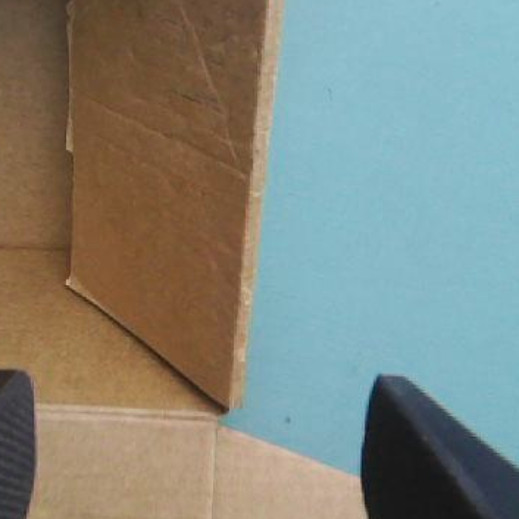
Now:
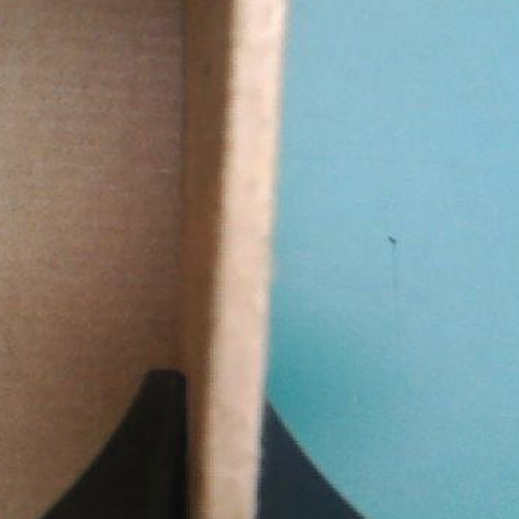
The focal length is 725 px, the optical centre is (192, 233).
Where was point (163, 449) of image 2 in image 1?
on the gripper
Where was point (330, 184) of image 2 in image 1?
[302, 64]
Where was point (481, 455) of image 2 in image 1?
[384, 174]
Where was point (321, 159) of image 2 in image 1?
[297, 55]
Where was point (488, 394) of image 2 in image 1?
[384, 149]
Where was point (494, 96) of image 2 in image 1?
[373, 33]
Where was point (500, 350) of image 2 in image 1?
[388, 131]
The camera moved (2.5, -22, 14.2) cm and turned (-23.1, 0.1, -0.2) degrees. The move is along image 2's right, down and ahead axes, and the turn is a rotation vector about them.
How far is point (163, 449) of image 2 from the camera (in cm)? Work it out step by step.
Same point in image 1: it moves with the camera, so can't triangulate
Depth: about 9.2 cm
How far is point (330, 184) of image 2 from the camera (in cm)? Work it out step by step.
Same point in image 1: (302, 64)
Lens distortion: small
Corrected for the turn = (302, 64) rotated by (23.1, -0.1, 0.2) degrees = (325, -297)
Disparity in y = -297 - 184 = -481 px
Pixels from centre = -297 - 233 = -530 px
Depth = (focal length * move down - pixels from centre * move ahead) / disparity = (725 * (-22) - (-530) * 14.2) / (-481) = (-15950 - (-7526)) / (-481) = -8424 / (-481) = 17.5 cm
